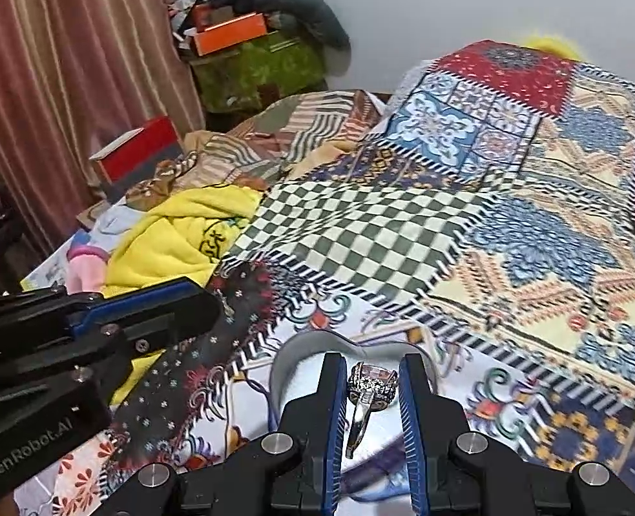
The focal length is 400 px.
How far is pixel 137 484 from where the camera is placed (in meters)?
0.064

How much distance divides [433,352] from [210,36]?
1.482 metres

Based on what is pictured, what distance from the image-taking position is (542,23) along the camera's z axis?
1.005 meters

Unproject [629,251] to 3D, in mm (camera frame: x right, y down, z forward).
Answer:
(285, -8, 285)

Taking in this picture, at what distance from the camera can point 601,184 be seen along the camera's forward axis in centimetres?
43.6

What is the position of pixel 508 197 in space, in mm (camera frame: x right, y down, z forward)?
(172, -57, 332)

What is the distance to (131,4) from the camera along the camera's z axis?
136.8 cm

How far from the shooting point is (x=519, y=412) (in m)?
0.207

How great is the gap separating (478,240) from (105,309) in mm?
255

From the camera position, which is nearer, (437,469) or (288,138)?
(437,469)

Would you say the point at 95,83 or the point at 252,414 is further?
the point at 95,83

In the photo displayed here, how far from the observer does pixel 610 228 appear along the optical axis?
0.313 meters

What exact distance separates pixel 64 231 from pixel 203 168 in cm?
104.3

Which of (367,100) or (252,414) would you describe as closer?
(252,414)

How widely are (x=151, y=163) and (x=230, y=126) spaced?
0.698m

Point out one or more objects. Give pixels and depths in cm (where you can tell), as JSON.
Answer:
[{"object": "heart-shaped tin", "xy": [292, 359], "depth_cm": 24.5}, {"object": "pale stone", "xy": [375, 374]}]

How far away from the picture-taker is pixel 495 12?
109.1 cm

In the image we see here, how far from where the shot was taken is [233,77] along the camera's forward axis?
4.814 ft
